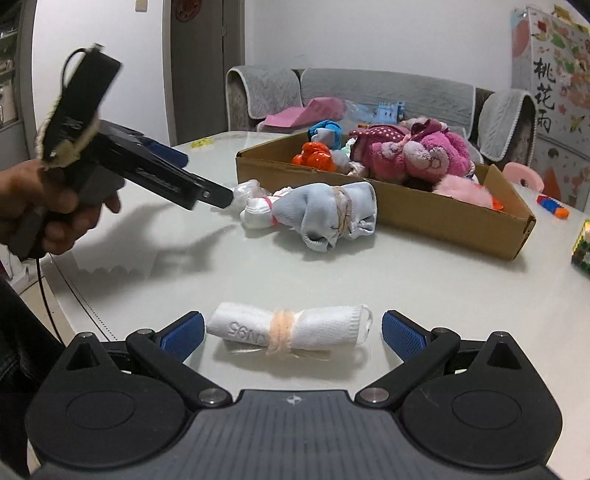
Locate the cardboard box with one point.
x=443, y=218
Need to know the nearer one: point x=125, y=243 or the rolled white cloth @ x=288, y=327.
Closer: the rolled white cloth @ x=288, y=327
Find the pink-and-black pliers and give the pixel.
No pink-and-black pliers in view, so I can't say.
